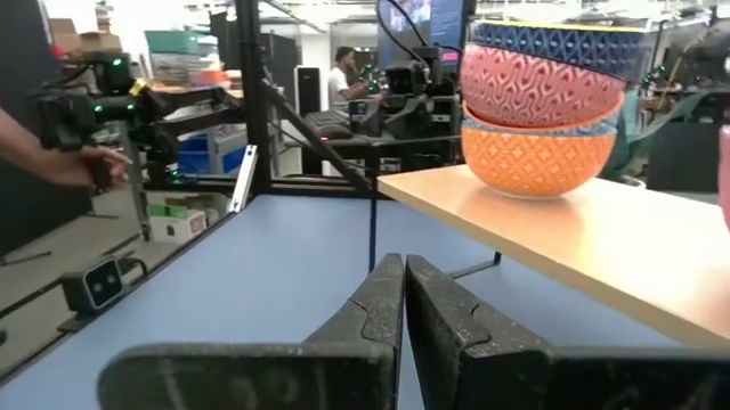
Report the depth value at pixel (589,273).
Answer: 197 mm
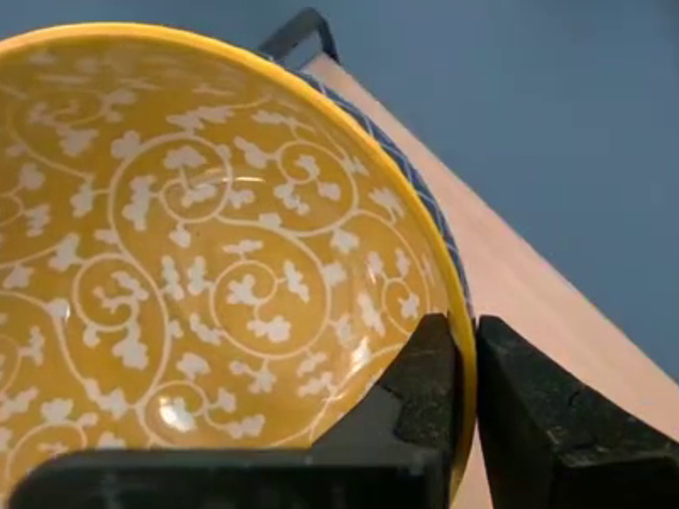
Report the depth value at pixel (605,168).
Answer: 374 mm
